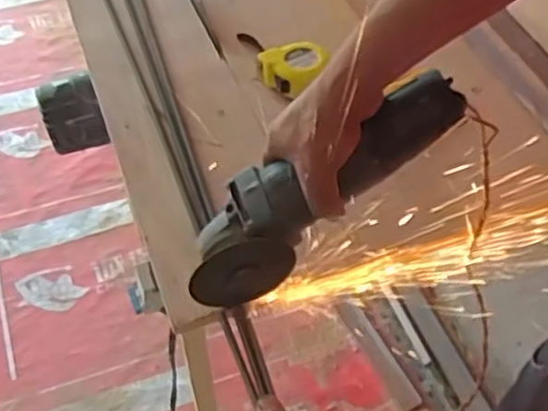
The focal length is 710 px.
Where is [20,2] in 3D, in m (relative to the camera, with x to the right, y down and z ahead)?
(-0.843, -0.676, 2.427)

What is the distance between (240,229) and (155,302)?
0.572ft

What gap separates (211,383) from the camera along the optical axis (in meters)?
1.478

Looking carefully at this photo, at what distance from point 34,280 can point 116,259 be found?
0.618 feet

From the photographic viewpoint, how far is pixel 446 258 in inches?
27.58

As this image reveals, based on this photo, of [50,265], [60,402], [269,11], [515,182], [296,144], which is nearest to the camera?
[296,144]

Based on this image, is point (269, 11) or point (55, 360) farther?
point (55, 360)

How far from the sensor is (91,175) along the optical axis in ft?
6.093

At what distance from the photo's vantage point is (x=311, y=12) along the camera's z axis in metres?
0.934

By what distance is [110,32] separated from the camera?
2.985ft

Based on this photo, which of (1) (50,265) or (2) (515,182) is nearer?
(2) (515,182)

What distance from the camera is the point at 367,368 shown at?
5.061 feet

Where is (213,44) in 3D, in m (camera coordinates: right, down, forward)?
(-0.075, -0.200, 0.895)

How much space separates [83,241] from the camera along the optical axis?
68.15 inches

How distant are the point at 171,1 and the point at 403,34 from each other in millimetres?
552

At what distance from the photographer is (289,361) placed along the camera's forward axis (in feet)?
5.066

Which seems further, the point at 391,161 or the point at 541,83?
the point at 541,83

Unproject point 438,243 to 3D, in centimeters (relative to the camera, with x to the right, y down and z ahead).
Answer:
(16.3, 3.8, 69.6)

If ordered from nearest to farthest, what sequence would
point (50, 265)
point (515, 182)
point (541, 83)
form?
point (515, 182), point (541, 83), point (50, 265)

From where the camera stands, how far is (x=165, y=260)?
0.670 m

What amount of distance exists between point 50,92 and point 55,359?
0.766 m

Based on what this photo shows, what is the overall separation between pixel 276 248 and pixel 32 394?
104.9 centimetres

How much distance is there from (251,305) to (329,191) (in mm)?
147
